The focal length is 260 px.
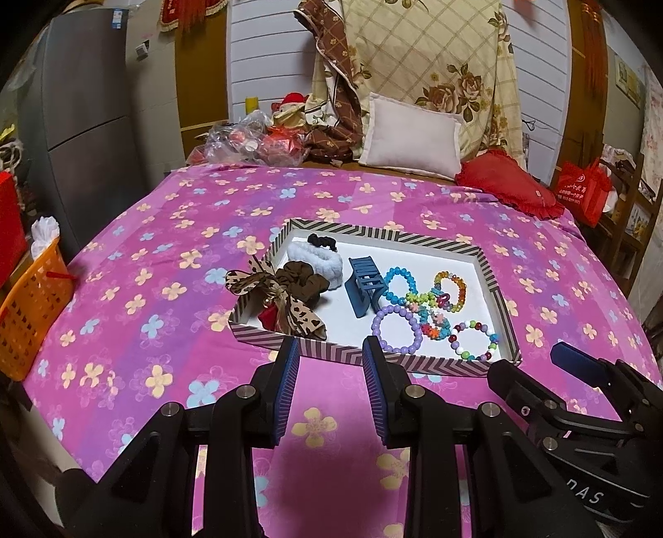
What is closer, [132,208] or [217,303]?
[217,303]

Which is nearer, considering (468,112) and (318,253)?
(318,253)

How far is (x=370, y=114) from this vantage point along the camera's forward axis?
911 millimetres

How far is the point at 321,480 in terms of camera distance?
0.169m

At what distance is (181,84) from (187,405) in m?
1.524

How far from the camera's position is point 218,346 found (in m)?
0.271

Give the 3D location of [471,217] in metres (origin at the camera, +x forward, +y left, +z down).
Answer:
(0.547, -0.342, -0.150)

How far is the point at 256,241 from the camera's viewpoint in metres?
0.421

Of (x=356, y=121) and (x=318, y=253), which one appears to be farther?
(x=356, y=121)

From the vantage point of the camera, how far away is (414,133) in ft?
2.801

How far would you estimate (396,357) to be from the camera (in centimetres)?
23.4

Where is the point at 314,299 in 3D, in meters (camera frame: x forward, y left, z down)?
(0.321, 0.022, 0.027)

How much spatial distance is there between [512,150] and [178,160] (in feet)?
5.924

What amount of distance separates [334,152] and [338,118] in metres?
0.169

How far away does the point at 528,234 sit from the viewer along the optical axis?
1.681 ft

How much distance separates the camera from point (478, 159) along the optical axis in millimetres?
800

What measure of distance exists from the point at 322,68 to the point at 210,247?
0.912m
